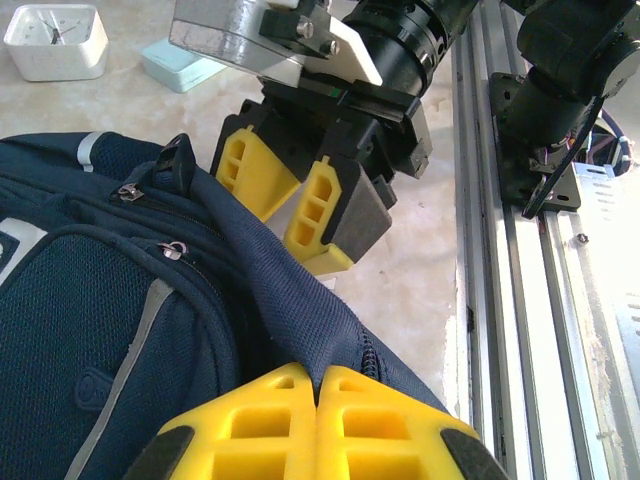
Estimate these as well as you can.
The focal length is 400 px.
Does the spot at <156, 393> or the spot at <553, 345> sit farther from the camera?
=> the spot at <553, 345>
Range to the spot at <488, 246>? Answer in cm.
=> approx. 34.2 cm
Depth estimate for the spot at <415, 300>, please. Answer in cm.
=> approx. 30.4 cm
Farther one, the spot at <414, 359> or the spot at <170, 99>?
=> the spot at <170, 99>
